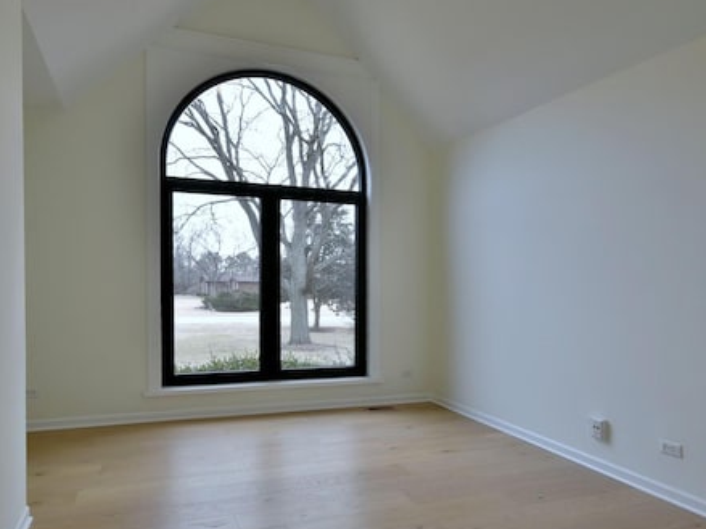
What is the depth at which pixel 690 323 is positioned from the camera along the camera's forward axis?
8.67ft

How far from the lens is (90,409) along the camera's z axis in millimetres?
3877

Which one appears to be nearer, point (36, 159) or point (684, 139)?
point (684, 139)

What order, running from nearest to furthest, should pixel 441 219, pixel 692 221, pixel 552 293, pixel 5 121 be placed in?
1. pixel 5 121
2. pixel 692 221
3. pixel 552 293
4. pixel 441 219

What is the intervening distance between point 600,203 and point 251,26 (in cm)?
326

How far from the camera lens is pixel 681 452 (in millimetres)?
2648

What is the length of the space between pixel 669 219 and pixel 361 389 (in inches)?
115

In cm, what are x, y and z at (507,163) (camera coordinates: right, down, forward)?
(122, -80, 402)

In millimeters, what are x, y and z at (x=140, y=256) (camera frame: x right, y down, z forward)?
(-1750, -60, 4073)

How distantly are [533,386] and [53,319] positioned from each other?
12.2 feet

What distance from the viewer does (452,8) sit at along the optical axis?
351 centimetres

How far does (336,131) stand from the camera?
4847 millimetres

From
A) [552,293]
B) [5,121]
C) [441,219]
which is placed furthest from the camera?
[441,219]

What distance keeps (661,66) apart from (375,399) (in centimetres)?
339

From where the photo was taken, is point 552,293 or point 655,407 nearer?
point 655,407

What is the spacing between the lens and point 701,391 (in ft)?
8.45

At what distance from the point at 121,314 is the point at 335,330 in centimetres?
190

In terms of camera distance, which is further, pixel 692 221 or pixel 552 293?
pixel 552 293

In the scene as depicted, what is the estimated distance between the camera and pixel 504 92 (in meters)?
3.81

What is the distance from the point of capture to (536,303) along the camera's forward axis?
3684 millimetres

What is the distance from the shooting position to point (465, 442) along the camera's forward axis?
3606 mm

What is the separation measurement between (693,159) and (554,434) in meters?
1.96

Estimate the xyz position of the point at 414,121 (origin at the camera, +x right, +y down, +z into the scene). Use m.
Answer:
(0.59, -1.39, 4.94)
